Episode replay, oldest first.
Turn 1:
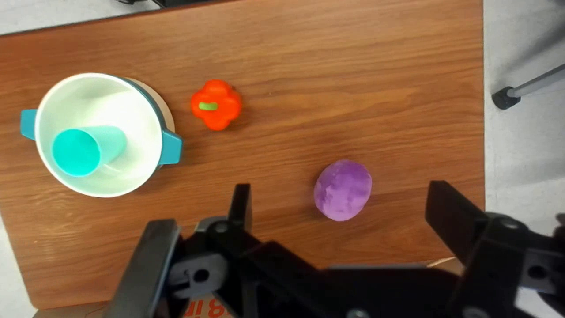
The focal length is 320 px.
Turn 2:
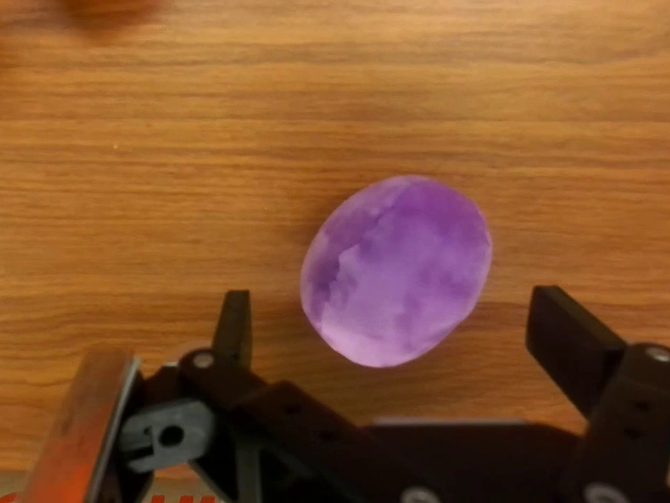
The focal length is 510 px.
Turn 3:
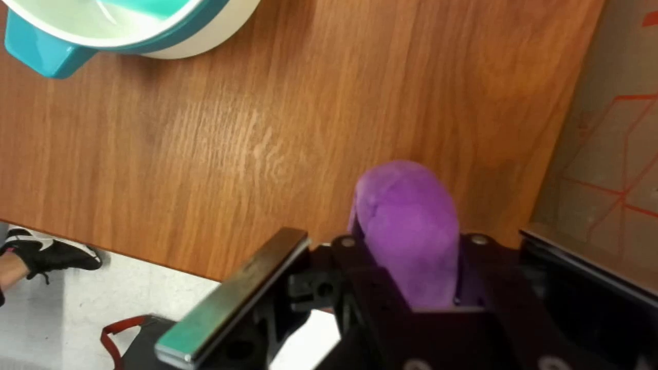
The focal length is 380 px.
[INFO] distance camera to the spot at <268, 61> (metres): 0.201
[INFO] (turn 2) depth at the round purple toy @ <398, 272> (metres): 0.173
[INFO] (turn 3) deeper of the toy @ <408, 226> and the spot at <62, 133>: spot at <62, 133>
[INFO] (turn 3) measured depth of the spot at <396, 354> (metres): 0.071
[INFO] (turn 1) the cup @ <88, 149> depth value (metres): 0.317
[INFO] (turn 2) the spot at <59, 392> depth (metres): 0.233
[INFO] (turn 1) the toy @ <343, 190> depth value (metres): 0.349
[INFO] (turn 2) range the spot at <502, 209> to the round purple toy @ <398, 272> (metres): 0.073
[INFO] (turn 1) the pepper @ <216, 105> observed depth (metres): 0.315
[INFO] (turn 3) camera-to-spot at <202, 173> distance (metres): 0.217
